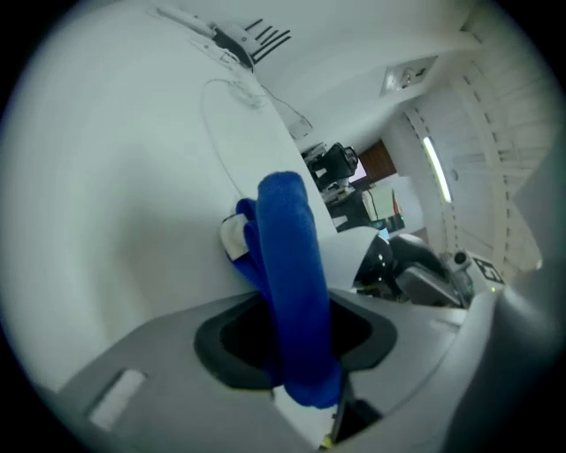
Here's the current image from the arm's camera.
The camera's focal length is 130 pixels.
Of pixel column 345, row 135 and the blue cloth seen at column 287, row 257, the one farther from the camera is pixel column 345, row 135.
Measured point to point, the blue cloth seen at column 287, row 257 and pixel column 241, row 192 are 4 in apart.
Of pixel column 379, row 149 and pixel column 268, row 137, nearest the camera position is pixel column 268, row 137.
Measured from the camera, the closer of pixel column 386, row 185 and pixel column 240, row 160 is pixel column 240, row 160.
